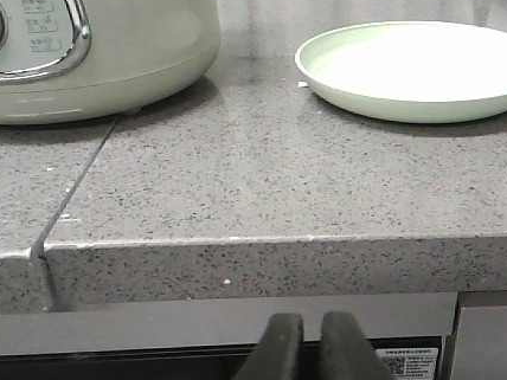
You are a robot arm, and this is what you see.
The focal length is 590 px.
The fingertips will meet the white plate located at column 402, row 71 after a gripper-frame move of 7.8 centimeters right, 0.2 centimeters up and 40.5 centimeters forward.
